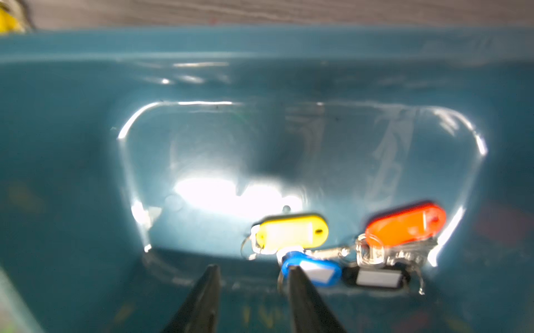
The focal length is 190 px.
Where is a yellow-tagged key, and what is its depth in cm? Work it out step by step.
Pixel: (292, 230)
Edges: (250, 239), (327, 226)
Span in pixels = sqrt((327 - 250)^2 + (239 - 226)^2) = 78 px
True span ≈ 5.6 cm
Depth = focal length * true span / span in pixels = 190 * 5.6 / 78 = 13.6 cm
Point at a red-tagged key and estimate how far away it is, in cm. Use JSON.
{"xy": [404, 225], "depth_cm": 12.4}
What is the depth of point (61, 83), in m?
0.080
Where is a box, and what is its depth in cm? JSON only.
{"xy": [260, 86], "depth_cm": 10.1}
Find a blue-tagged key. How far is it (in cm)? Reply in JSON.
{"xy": [315, 268], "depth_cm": 14.0}
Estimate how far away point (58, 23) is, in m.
0.097
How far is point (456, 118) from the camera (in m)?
0.102
